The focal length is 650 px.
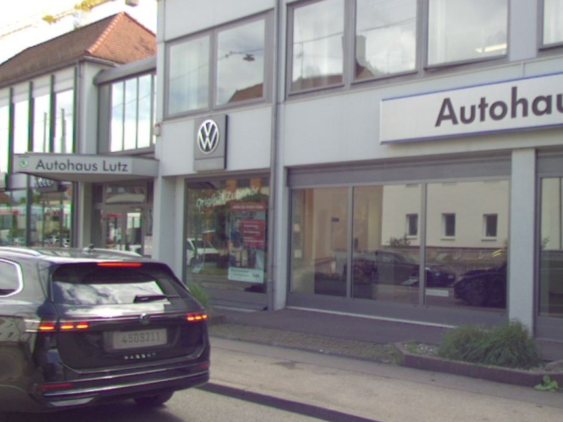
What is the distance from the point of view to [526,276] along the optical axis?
31.7 ft

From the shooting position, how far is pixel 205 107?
1501 cm

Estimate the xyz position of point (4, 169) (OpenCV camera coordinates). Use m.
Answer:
(-9.09, -1.31, 22.38)

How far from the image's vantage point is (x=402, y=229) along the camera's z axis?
53.6ft

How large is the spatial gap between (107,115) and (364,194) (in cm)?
782

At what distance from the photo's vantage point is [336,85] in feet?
40.5

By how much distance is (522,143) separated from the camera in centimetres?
975

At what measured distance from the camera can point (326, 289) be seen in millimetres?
12586

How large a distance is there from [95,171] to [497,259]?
16883 millimetres

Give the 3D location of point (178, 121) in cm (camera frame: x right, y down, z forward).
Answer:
(-243, -207, 1591)

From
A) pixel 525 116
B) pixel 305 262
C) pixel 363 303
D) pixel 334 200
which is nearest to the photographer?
pixel 525 116

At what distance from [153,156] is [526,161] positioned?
9.62 metres

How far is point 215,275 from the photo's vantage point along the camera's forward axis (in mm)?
5117

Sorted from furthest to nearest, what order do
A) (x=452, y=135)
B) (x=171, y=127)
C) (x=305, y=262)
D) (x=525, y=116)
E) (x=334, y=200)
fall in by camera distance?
(x=334, y=200) → (x=171, y=127) → (x=305, y=262) → (x=452, y=135) → (x=525, y=116)

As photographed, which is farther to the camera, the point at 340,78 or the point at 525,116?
the point at 340,78

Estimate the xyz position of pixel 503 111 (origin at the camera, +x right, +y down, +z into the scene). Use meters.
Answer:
(3.36, -1.46, 9.67)

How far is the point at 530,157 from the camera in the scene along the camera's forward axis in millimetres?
9648

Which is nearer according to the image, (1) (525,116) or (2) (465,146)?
(1) (525,116)

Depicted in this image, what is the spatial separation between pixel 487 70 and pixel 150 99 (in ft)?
32.3

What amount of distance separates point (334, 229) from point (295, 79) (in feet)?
21.2

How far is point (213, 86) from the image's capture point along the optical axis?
591 inches

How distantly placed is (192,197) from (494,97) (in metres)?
8.77

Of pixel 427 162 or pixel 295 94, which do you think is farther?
pixel 295 94
